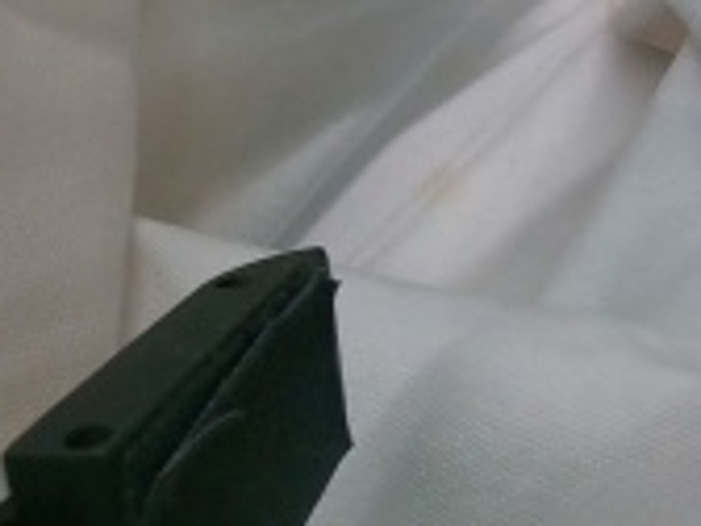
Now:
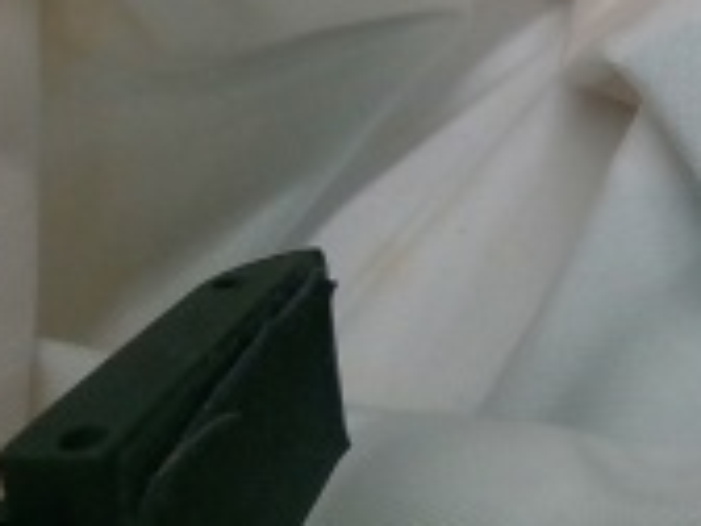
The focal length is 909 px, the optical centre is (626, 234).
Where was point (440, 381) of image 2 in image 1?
[488, 292]
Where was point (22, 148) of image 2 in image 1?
[126, 44]
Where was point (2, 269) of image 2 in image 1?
[106, 147]
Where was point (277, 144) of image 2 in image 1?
[344, 70]
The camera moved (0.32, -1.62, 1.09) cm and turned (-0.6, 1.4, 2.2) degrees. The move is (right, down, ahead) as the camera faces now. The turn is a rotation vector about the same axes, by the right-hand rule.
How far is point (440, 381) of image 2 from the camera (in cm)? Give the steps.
Match in image 1: (488, 292)
Lens distortion: small
Without the rotation = (488, 292) rotated by (0.6, -1.4, -2.2) degrees = (467, 288)
Parallax in y = 288 - 381 = -93 px
Pixels from centre = 288 - 234 = 54 px
Depth = (focal length * move down - pixels from centre * move ahead) / parallax = (909 * (-1.62) - 54 * 1.09) / (-93) = (-1472.58 - 58.86) / (-93) = -1531.44 / (-93) = 16.5 cm
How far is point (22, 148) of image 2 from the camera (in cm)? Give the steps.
Match in image 1: (126, 44)
Lens distortion: small
Without the rotation = (126, 44) rotated by (0.6, -1.4, -2.2) degrees = (88, 51)
Parallax in y = 51 - 148 = -97 px
Pixels from centre = 51 - 234 = -183 px
Depth = (focal length * move down - pixels from centre * move ahead) / parallax = (909 * (-1.62) - (-183) * 1.09) / (-97) = (-1472.58 - (-199.47)) / (-97) = -1273.11 / (-97) = 13.1 cm
